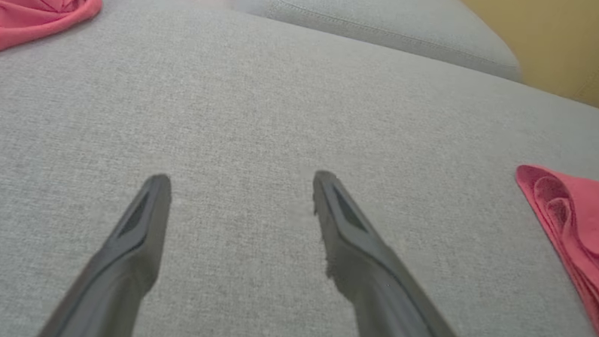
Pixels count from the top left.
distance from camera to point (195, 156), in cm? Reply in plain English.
Depth: 22.3 centimeters.
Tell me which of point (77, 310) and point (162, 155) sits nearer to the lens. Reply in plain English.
Point (77, 310) is the nearer one.
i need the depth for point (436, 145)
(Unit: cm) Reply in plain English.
I'd estimate 31.8 centimeters.
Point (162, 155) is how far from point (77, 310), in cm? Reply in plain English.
Close to 16.6 centimeters.
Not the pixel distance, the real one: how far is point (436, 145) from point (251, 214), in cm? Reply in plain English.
It's about 18.0 centimeters.
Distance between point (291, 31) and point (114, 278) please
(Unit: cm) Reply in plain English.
Straight line: 39.5 centimeters.
